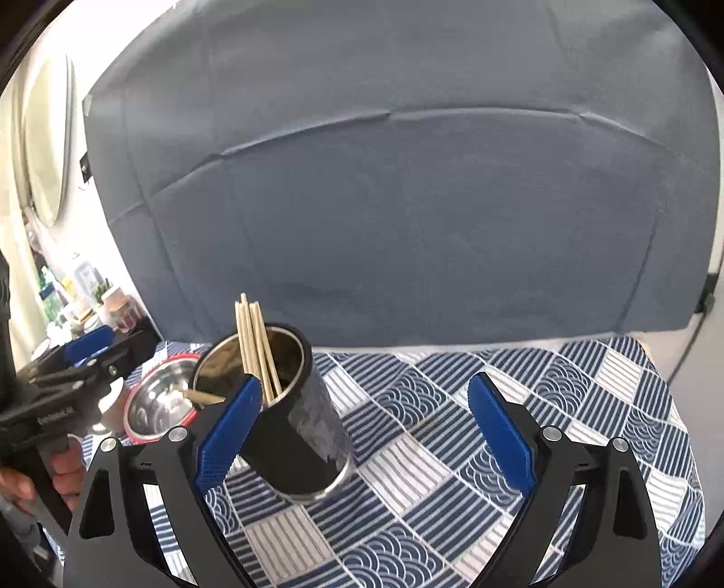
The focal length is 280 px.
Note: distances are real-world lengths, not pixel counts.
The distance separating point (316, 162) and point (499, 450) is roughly 29.3 centimetres.
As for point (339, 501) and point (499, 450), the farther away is point (339, 501).
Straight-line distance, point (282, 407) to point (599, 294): 40.6 centimetres.
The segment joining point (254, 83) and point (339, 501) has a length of 45.8 centimetres.
